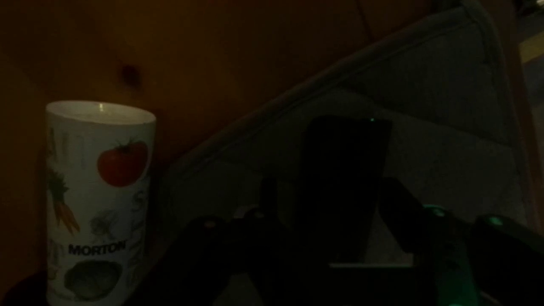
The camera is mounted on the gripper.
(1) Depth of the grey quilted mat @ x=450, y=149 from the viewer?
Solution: 18.1 cm
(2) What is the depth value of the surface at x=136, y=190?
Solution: 13.4 cm
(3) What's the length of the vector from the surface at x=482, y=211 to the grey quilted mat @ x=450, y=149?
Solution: 5.2 cm
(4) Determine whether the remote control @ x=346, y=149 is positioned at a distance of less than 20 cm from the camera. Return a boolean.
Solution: true
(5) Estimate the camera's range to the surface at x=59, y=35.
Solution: 13.8 cm
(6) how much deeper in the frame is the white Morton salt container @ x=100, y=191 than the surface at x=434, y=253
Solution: 3.2 cm
